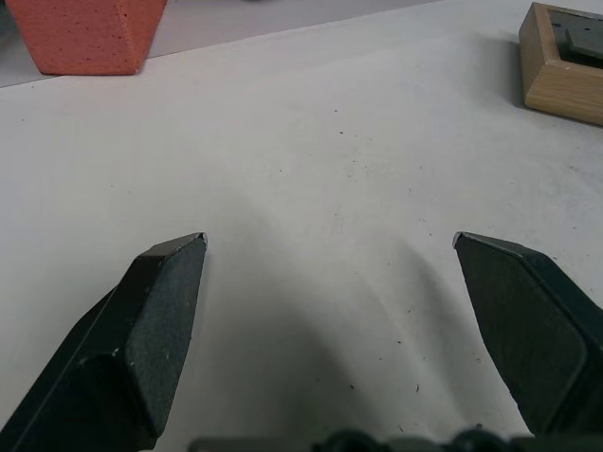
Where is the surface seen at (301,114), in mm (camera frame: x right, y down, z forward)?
(0, -52, 173)

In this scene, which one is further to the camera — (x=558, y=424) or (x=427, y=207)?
(x=427, y=207)

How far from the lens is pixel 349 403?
9.3 centimetres

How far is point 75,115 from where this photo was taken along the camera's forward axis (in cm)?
16.3

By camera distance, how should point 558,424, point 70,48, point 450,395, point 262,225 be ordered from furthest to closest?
point 70,48
point 262,225
point 450,395
point 558,424

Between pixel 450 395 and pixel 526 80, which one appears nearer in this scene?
pixel 450 395

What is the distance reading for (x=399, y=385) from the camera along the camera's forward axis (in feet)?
0.32

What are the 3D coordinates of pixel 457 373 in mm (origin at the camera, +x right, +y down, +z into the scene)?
(42, 40, 99)

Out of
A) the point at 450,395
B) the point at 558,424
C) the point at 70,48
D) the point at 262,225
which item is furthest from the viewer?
the point at 70,48

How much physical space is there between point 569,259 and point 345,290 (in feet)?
0.27

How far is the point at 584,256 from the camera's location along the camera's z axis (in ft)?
0.43

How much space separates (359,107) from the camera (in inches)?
7.12

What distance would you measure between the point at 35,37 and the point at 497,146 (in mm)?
213

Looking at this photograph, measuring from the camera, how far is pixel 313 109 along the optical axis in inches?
6.94

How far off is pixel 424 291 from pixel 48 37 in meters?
0.19

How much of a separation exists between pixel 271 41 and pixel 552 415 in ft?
0.72

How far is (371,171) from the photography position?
0.493 feet

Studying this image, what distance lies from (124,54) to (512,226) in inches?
7.19

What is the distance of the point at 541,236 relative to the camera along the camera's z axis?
0.14 m

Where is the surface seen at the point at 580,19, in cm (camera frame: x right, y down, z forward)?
(16.1, -11.9, 21.3)

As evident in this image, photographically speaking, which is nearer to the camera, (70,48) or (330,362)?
(330,362)

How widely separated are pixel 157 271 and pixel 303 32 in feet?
0.68

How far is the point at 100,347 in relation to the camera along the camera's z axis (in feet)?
0.19
